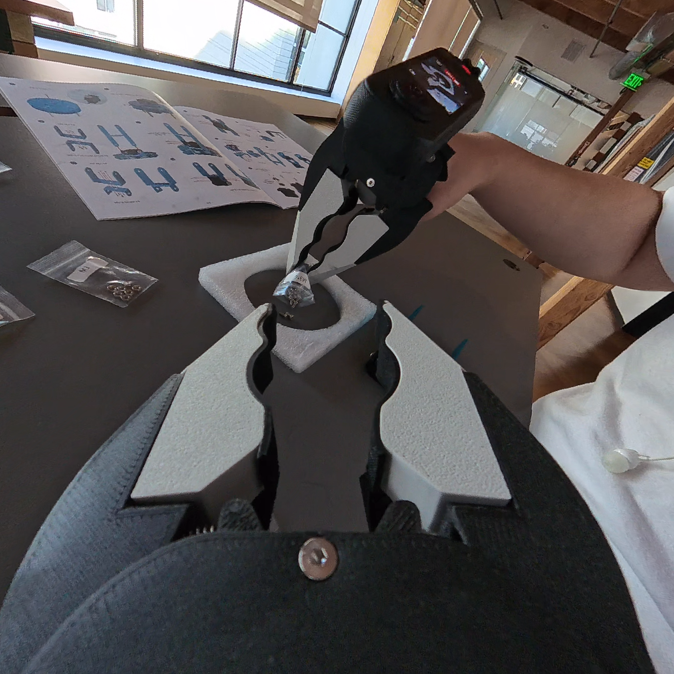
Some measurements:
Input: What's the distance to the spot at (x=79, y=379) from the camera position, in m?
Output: It's about 0.17 metres away.
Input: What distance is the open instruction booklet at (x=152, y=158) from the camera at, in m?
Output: Approximately 0.35 metres.
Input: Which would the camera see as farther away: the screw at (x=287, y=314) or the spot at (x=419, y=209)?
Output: The screw at (x=287, y=314) is farther.
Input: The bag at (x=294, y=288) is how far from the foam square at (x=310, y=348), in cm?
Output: approx 6 centimetres
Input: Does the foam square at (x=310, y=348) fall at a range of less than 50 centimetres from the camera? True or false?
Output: True
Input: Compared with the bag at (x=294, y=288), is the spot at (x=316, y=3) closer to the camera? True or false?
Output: False
